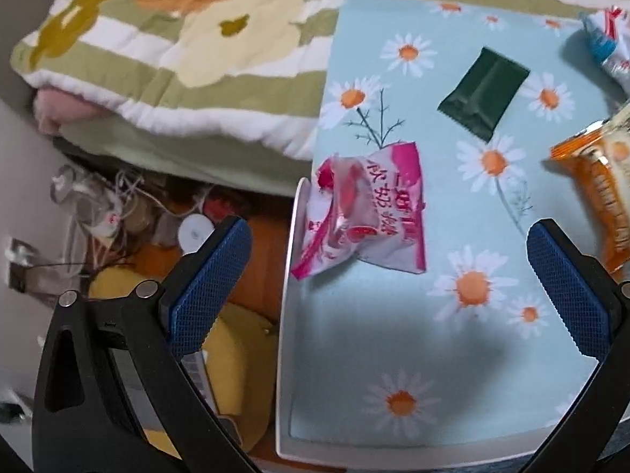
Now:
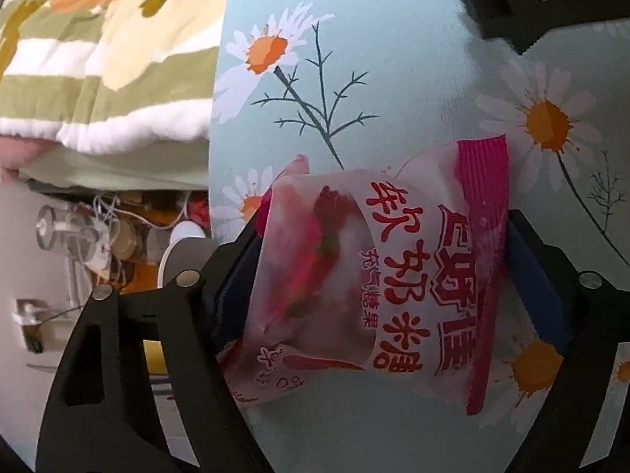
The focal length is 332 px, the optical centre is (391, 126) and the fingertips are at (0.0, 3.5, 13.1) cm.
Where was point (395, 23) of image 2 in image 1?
[424, 97]
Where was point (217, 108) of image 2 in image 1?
[321, 121]
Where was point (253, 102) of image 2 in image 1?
[343, 123]
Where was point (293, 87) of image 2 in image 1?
[366, 120]
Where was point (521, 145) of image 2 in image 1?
[476, 169]
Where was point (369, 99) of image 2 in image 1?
[404, 133]
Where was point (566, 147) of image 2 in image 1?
[502, 175]
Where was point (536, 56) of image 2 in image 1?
[496, 127]
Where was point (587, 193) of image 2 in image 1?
[509, 200]
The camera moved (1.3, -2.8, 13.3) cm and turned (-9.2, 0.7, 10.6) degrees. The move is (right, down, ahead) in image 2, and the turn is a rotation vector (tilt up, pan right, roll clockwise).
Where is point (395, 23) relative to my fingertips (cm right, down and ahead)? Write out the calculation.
In image 1: (424, 97)
Lens distortion: too large to triangulate
Depth ≈ 15.0 cm
Right of the camera = (x − centre x) × depth / focal length = (395 − 391) × 15.0 / 332 = 0.2 cm
Down from the camera = (y − centre y) × depth / focal length = (23 − 126) × 15.0 / 332 = -4.7 cm
Offset = (right, down, depth) − fingertips = (0.2, -4.7, 15.0) − (0.0, 3.5, 13.1) = (0.2, -8.2, 1.9) cm
Would closing now pinch that exact spot? no
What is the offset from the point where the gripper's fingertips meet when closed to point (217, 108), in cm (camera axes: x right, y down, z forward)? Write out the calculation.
In image 1: (321, 121)
Lens distortion: too large to triangulate
Depth ≈ 13.6 cm
Right of the camera ≈ -7.9 cm
Down from the camera ≈ -0.8 cm
Offset = (right, down, depth) − fingertips = (-7.9, -0.8, 13.6) − (0.0, 3.5, 13.1) = (-7.9, -4.3, 0.5) cm
Would closing now pinch that exact spot? no
